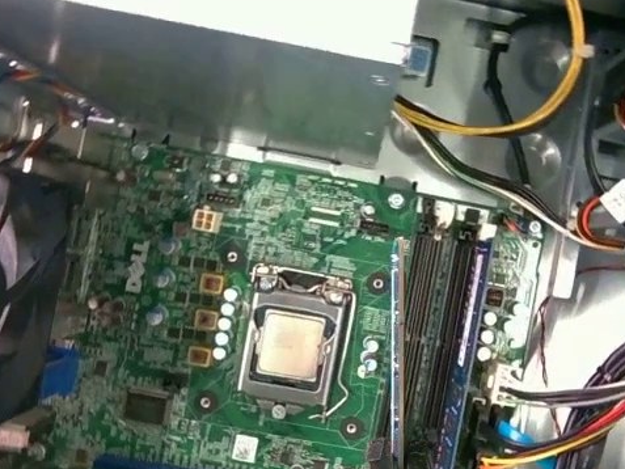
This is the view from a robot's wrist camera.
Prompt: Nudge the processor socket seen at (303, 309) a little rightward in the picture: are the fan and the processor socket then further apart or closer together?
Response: further apart

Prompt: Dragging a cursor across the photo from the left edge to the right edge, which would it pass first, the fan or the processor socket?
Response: the fan

